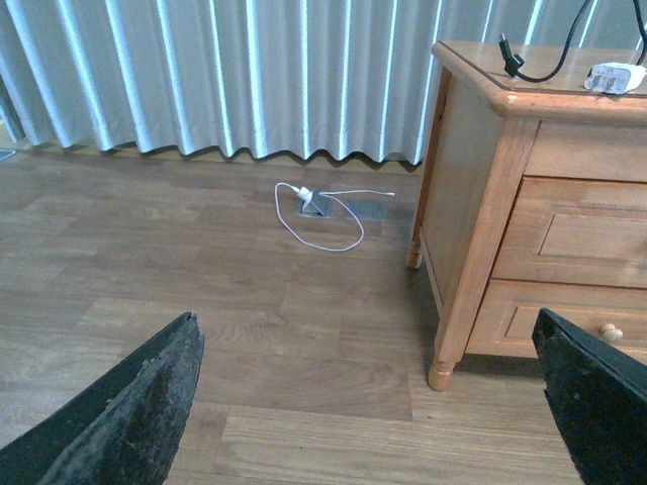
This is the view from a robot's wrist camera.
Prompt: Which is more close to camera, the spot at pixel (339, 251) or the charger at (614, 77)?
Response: The charger at (614, 77) is nearer.

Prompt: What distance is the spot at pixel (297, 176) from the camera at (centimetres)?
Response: It's roughly 146.2 centimetres from the lens.

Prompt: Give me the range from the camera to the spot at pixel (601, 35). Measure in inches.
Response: It's 48.0 inches away.

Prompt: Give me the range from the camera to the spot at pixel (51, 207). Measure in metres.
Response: The camera is 1.197 metres from the spot at pixel (51, 207).

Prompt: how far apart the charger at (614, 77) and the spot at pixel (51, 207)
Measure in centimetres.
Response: It's about 136.3 centimetres.

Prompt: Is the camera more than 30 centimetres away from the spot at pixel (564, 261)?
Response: Yes.

